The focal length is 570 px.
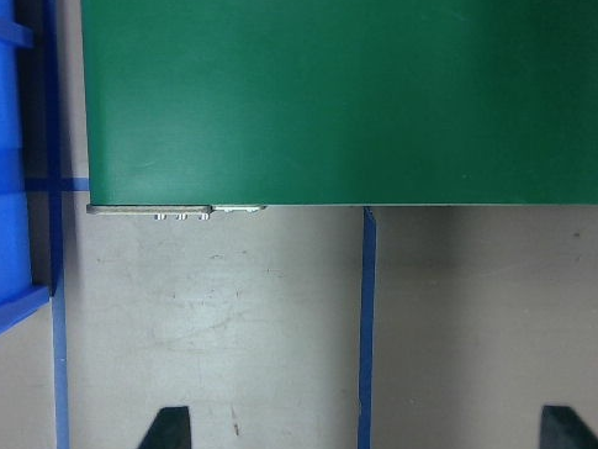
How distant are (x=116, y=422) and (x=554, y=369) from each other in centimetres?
35.1

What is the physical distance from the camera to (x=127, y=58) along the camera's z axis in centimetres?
35.6

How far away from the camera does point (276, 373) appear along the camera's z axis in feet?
1.49

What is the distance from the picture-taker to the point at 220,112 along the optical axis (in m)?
0.36

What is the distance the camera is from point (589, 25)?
1.134 feet

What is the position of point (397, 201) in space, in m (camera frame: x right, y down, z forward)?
(0.063, -0.015, 0.361)

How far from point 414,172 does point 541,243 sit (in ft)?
0.48

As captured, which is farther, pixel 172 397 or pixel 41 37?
pixel 172 397

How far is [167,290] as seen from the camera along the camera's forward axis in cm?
44.9

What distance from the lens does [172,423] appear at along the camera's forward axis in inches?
5.37

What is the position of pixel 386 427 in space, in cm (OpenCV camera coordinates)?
(7.0, 16.2, 45.9)

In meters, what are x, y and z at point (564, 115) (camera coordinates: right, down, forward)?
(0.168, -0.069, 0.353)

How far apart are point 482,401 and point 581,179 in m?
0.20

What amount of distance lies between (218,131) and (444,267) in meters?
0.20

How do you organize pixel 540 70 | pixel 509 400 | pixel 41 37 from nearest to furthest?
pixel 540 70, pixel 41 37, pixel 509 400

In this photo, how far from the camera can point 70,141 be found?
1.426ft

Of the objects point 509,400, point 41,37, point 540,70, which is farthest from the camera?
point 509,400

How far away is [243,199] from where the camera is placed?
365 millimetres

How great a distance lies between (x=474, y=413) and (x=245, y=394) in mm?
183

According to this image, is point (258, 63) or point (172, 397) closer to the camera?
point (258, 63)

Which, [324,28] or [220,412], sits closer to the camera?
[324,28]

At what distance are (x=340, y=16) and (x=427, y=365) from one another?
271 millimetres

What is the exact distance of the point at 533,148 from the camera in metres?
0.36
